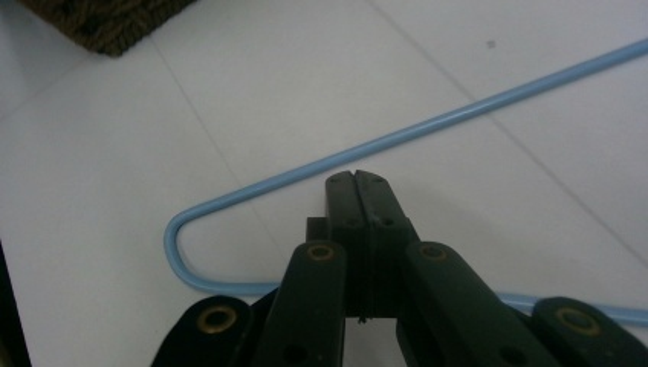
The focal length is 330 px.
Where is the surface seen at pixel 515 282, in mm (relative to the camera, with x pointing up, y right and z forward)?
(-31, 61, 105)

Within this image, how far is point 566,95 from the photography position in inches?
4.60

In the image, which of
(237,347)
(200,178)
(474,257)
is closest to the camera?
(237,347)

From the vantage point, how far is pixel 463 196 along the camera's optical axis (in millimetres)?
115

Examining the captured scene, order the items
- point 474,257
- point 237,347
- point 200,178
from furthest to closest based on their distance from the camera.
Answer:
point 200,178 → point 474,257 → point 237,347

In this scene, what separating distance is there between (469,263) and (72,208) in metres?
0.166

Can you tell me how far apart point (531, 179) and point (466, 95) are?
0.038 meters

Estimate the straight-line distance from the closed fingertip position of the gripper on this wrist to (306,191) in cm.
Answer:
2.2

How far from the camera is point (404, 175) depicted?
121 mm

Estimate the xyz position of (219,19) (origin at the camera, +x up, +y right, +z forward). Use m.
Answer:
(0.079, -0.050, 0.160)

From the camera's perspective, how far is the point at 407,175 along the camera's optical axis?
0.121 metres

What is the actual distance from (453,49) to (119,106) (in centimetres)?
15.2

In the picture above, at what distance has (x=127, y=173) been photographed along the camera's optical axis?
147 mm

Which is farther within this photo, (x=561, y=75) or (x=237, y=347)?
(x=561, y=75)

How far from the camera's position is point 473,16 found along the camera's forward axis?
0.133 meters

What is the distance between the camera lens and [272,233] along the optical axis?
126 millimetres

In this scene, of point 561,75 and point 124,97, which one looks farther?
point 124,97

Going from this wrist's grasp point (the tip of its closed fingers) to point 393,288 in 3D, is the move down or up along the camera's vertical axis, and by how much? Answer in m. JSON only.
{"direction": "down", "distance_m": 0.017}

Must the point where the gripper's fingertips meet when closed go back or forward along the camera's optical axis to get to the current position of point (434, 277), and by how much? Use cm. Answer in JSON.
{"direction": "back", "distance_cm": 5.1}

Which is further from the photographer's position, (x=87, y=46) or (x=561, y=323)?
(x=87, y=46)

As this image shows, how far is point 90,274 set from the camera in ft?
0.451

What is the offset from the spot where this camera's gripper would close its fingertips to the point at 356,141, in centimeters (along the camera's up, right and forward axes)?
(2.3, 0.4, 1.6)

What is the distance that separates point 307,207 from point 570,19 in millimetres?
122

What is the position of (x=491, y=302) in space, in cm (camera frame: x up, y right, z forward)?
(-2.0, 2.8, 5.4)

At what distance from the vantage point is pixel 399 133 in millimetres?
124

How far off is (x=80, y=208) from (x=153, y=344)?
0.071m

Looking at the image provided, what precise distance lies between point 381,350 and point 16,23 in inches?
10.08
